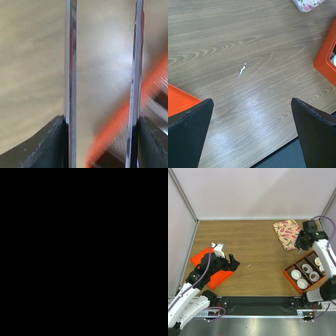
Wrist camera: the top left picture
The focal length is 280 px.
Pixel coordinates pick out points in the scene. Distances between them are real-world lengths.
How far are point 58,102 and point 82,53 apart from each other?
7.1 centimetres

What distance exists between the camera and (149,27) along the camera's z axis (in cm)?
29.8

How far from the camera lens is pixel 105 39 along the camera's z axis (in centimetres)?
31.3

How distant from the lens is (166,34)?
296 millimetres

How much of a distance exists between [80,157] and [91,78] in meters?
0.113

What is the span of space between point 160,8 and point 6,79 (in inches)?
7.98

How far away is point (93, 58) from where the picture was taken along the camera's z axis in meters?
0.324

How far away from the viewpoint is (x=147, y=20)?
0.296 metres

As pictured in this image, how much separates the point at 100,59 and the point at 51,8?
3.07 inches

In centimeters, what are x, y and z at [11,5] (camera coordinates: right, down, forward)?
(-8.2, -8.9, 32.7)

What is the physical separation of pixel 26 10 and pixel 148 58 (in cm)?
14.7

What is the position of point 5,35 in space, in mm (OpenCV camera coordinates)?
(-92, -57, 341)

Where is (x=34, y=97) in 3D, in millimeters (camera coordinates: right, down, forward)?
(-61, 17, 359)

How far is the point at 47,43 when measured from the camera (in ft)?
1.087

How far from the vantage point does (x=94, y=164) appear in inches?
12.55

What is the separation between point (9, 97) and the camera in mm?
368

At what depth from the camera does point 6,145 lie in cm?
39.6
